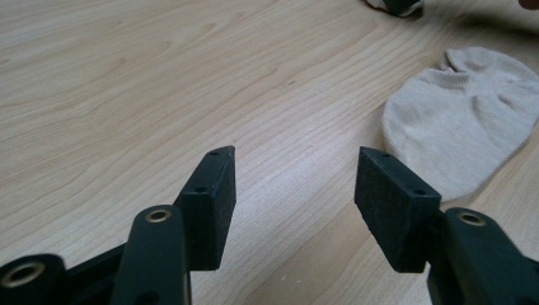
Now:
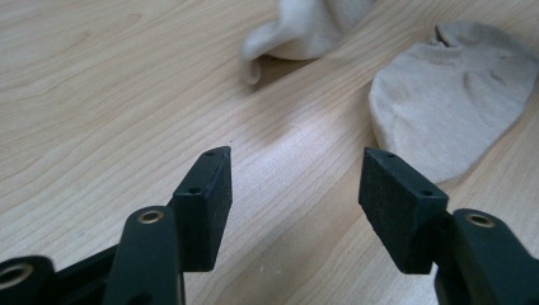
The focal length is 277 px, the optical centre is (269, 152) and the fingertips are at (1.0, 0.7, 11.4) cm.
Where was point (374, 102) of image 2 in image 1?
[386, 124]
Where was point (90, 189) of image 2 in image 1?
[128, 201]
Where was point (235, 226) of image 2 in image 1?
[258, 238]
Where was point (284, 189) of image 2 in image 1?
[303, 205]
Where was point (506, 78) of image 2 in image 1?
[514, 101]
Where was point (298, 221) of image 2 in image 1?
[316, 234]
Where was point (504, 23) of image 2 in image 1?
[510, 48]
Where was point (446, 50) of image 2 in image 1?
[455, 74]
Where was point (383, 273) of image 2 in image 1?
[397, 286]
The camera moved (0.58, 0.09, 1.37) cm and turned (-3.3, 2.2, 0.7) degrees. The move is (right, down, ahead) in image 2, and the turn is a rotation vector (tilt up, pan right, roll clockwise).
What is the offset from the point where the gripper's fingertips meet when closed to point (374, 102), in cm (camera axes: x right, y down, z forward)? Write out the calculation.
Same point in image 1: (386, 124)
Lens distortion: small
With the camera's turn undone = (386, 124) rotated by (3.3, -2.2, -0.7) degrees = (374, 107)
Parallax in y = 107 - 102 = 5 px, too small to triangulate
Depth by eye ≈ 16.7 cm
Right of the camera = (x - centre x) × depth / focal length = (374 - 269) × 16.7 / 277 = 6.3 cm
Down from the camera = (y - centre y) × depth / focal length = (102 - 152) × 16.7 / 277 = -3.0 cm
From the fingertips = (right, down, depth) - fingertips = (6.3, -3.0, 16.7) - (1.0, 0.7, 11.4) = (5.3, -3.7, 5.3) cm
Between the fingers? no
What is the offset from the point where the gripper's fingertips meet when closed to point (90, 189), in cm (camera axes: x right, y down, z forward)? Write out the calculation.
Same point in image 1: (128, 201)
Lens distortion: small
With the camera's turn undone = (128, 201) rotated by (3.3, -2.2, -0.7) degrees = (116, 187)
Parallax in x = 116 - 90 = 26 px
Pixels from centre = 116 - 269 = -153 px
Depth = (focal length × move right - pixels from centre × move ahead) / parallax = (277 × 0.58 - (-153) × 1.37) / 26 = (160.66 - (-209.61)) / 26 = 370.27 / 26 = 14.2 cm
Right of the camera = (x - centre x) × depth / focal length = (90 - 269) × 14.2 / 277 = -9.2 cm
Down from the camera = (y - centre y) × depth / focal length = (189 - 152) × 14.2 / 277 = 1.9 cm
From the fingertips = (right, down, depth) - fingertips = (-9.2, 1.9, 14.2) - (1.0, 0.7, 11.4) = (-10.2, 1.2, 2.8) cm
Between the fingers? no
